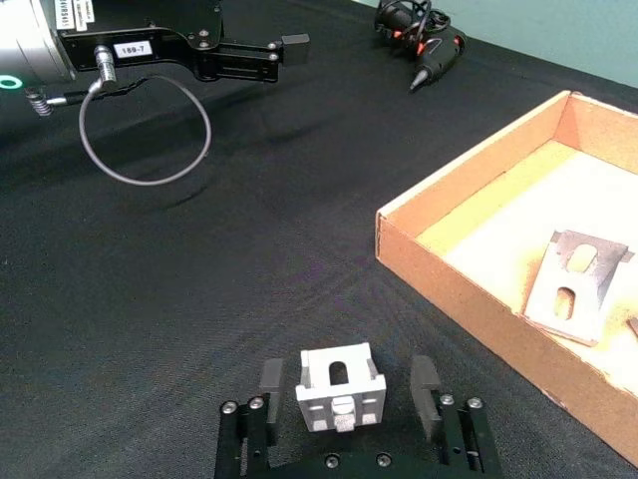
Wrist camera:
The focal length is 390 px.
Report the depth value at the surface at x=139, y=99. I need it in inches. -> 16.5
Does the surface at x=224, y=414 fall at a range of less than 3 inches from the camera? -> No
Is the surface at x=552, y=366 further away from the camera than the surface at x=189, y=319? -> No
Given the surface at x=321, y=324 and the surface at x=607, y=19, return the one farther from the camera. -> surface at x=607, y=19
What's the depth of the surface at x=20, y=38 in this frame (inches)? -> 8.6
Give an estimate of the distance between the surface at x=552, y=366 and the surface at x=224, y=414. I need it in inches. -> 5.5
